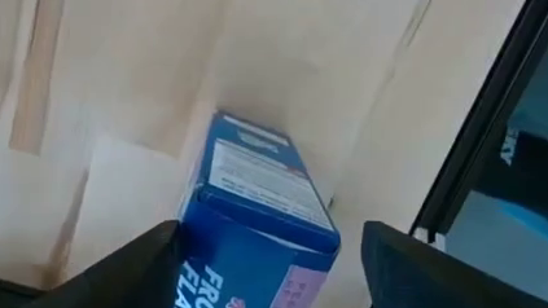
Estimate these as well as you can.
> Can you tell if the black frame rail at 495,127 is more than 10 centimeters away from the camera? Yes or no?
Yes
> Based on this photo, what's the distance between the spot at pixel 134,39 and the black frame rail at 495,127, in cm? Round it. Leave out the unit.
19
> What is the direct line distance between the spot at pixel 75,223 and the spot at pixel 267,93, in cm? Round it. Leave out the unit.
13
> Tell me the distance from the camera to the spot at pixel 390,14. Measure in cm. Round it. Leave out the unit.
21
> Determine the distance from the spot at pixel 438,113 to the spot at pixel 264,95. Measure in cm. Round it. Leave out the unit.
9
